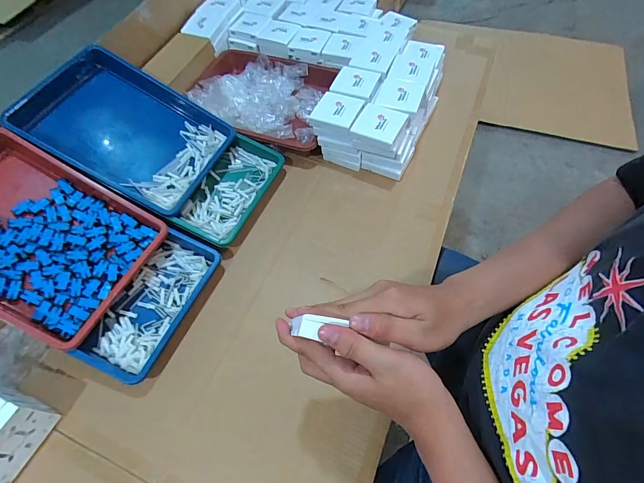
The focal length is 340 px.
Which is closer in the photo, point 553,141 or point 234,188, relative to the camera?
point 234,188

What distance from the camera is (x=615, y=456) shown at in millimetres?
185

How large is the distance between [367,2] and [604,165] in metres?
1.480

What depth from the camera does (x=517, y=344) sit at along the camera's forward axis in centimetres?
31.1

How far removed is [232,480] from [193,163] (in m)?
0.535

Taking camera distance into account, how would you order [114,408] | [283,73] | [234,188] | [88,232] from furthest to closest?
[283,73], [234,188], [88,232], [114,408]

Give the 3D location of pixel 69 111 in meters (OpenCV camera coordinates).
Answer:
(-0.459, -0.235, 0.626)

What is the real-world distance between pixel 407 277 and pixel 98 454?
538 mm

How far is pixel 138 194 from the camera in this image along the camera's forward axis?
0.616m

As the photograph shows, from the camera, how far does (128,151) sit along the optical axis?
0.640 m

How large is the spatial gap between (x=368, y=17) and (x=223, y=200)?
23.45 inches

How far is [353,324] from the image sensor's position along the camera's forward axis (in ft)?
1.015

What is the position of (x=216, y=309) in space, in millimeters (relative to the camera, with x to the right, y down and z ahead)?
(-178, 114, 577)

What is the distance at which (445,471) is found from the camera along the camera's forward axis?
27.5 centimetres

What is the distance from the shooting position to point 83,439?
49.5 centimetres

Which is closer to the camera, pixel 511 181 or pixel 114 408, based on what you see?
pixel 114 408

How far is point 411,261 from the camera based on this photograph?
61.9 cm

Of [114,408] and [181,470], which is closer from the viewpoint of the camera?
[181,470]

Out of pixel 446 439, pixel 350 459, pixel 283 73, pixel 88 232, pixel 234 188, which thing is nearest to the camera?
pixel 446 439

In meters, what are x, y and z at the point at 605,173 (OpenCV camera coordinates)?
(1.351, -0.322, 1.634)

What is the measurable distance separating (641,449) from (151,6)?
3.343 ft

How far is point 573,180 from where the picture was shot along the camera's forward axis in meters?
1.643

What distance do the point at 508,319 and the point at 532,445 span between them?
126 mm
